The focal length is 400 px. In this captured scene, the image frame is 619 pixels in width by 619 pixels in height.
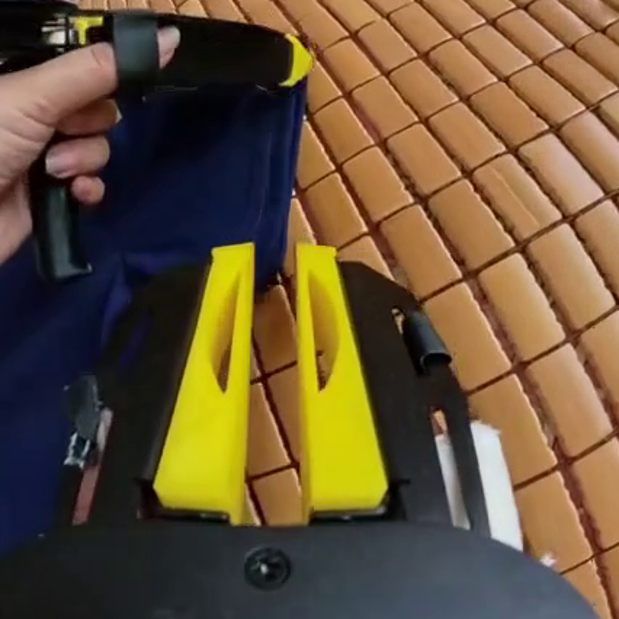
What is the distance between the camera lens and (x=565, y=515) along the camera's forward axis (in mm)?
140

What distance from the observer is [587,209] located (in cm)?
16.2

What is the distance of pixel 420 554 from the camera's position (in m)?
0.05

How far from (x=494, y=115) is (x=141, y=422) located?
21.2 cm

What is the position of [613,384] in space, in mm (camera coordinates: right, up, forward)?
(127, -35, 144)

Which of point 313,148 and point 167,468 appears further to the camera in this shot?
point 313,148

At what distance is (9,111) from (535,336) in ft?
0.74

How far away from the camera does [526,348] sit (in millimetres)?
160

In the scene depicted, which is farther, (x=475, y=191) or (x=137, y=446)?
(x=475, y=191)

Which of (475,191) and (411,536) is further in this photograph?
(475,191)

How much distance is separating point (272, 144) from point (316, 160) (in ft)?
0.09

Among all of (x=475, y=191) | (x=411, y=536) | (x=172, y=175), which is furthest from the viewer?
(x=172, y=175)

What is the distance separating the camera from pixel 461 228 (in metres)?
0.18

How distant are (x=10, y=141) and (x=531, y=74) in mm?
255

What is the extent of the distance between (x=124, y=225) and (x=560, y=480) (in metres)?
0.27

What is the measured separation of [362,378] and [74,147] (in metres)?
0.15

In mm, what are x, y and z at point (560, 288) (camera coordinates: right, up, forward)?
(109, 6, 159)

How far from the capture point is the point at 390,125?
20.5 centimetres

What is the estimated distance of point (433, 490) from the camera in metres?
0.06

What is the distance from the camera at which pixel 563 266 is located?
0.16m

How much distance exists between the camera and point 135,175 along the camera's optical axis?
0.24 metres

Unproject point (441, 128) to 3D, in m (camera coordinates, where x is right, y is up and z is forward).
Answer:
(0.071, 0.093, 0.195)

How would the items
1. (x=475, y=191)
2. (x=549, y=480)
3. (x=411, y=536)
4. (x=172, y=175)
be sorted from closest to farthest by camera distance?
(x=411, y=536)
(x=549, y=480)
(x=475, y=191)
(x=172, y=175)
